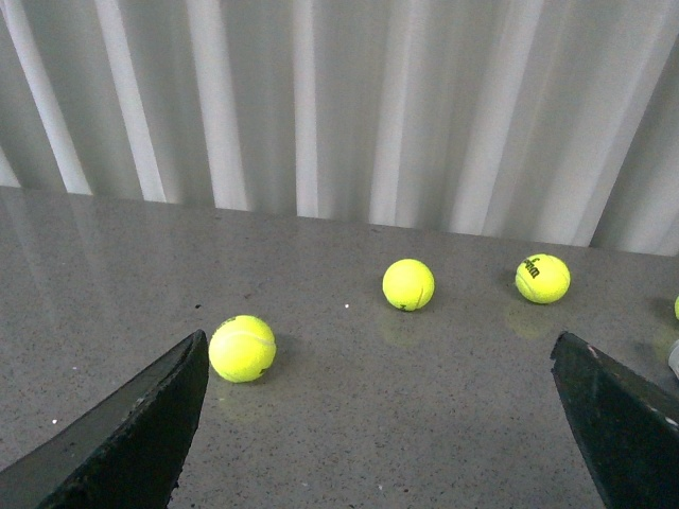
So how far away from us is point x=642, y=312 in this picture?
58.4 centimetres

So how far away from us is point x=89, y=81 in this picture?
71.3 centimetres

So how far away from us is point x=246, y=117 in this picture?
69.9 centimetres

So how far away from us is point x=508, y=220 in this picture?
73.6 centimetres

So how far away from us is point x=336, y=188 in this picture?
74.5 centimetres

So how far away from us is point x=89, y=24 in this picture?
65.6 centimetres

